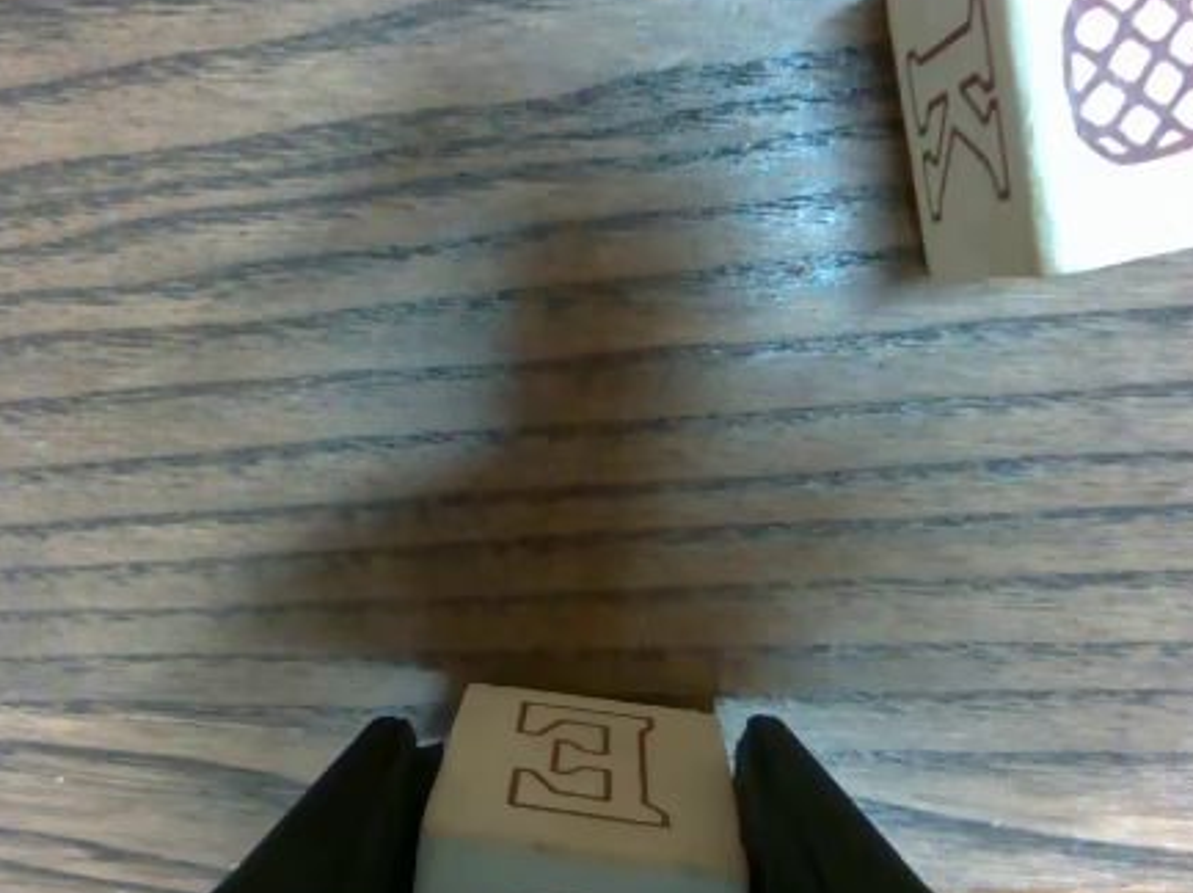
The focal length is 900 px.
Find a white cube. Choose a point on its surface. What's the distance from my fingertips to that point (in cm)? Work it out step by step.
Where the fingertips would meet: pixel (540, 770), depth ≈ 9.5 cm
White cube: pixel (582, 847), depth ≈ 7.7 cm
Ahead = object depth - fingertip depth = 7.7 - 9.5 = -1.8 cm
Right of the fingertips ≈ 0.4 cm
Down from the fingertips ≈ 0.0 cm
Distance = √(ahead² + right² + down²) = √((-1.8)² + 0.4² + 0.0²) = 1.8 cm
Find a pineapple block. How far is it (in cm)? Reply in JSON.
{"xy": [1169, 103], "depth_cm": 6.3}
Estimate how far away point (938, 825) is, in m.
0.108
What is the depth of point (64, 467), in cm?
10.8
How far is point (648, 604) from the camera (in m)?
0.106
